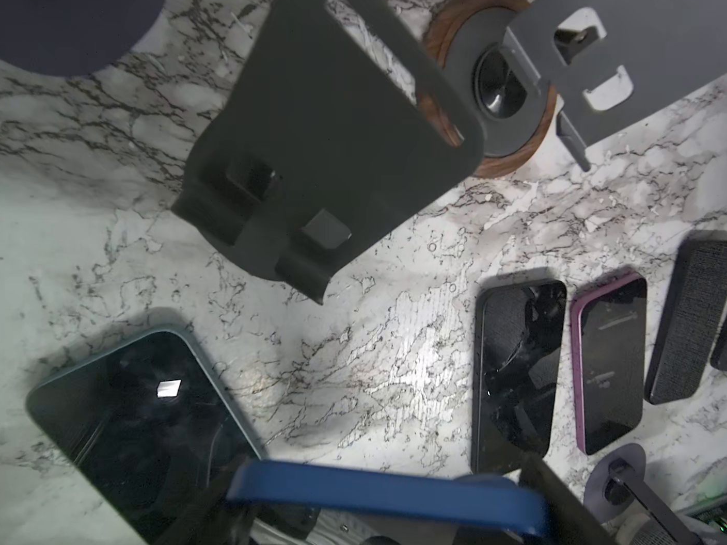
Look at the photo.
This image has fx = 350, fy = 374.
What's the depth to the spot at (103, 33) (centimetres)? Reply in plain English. From where the picture was taken, the spot at (103, 33) is about 14.3 centimetres away.
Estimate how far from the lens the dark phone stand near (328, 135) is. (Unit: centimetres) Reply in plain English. The distance from the camera to the dark phone stand near (328, 135) is 8.9 centimetres.
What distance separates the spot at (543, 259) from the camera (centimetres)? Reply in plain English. The distance from the camera to the spot at (543, 259) is 23.9 centimetres.
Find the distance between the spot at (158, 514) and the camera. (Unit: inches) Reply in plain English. From the lens, the spot at (158, 514) is about 7.5 inches away.
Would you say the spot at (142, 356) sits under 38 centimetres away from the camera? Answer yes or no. yes
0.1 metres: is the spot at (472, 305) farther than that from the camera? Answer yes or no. yes
